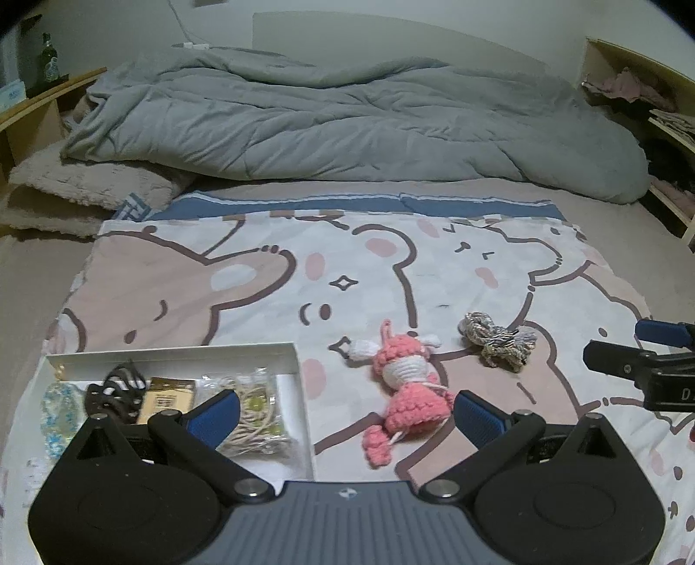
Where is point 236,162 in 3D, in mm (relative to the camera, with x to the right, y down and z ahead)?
(-220, -312, 573)

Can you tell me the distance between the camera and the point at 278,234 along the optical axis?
1.551 feet

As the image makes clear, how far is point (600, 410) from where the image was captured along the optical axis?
1.016ft

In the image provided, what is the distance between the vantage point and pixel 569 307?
1.396 ft

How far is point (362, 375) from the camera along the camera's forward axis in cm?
34.0

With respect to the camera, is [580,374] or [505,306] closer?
[580,374]

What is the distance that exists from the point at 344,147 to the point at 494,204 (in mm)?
342

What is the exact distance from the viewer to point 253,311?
39.0 centimetres

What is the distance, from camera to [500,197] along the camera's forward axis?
0.65 m

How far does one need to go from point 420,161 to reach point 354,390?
0.56 meters

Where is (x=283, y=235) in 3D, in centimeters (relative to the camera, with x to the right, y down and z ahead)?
(-9.4, -12.3, 47.1)

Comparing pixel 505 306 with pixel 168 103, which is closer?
pixel 505 306

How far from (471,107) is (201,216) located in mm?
771

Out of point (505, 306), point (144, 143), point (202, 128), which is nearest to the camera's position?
point (505, 306)

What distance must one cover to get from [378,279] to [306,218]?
16.2 centimetres

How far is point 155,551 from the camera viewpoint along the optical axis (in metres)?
0.04

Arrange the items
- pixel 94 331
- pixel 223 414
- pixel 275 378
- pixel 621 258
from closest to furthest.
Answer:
pixel 223 414 < pixel 275 378 < pixel 94 331 < pixel 621 258

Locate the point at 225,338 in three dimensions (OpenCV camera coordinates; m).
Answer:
(-0.141, 0.023, 0.362)

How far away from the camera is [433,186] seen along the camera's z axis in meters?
0.66

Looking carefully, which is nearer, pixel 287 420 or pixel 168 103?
pixel 287 420

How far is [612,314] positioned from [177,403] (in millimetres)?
641

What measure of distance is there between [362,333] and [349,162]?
1.419ft

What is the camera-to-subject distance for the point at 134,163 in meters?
0.50
